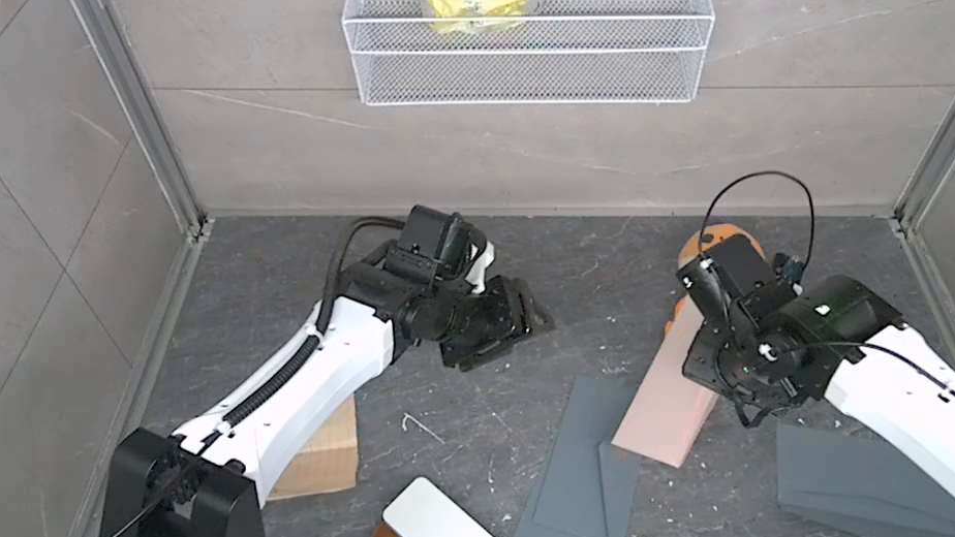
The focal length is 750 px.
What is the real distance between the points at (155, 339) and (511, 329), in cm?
67.4
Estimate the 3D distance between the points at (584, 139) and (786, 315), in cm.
67.5
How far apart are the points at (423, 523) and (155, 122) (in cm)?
71.1
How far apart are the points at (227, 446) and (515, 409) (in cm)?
55.9
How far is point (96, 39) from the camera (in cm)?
98.7
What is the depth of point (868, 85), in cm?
109.5
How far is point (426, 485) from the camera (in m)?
0.882
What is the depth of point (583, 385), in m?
1.033
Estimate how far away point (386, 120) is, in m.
1.140
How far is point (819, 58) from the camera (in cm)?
105.8
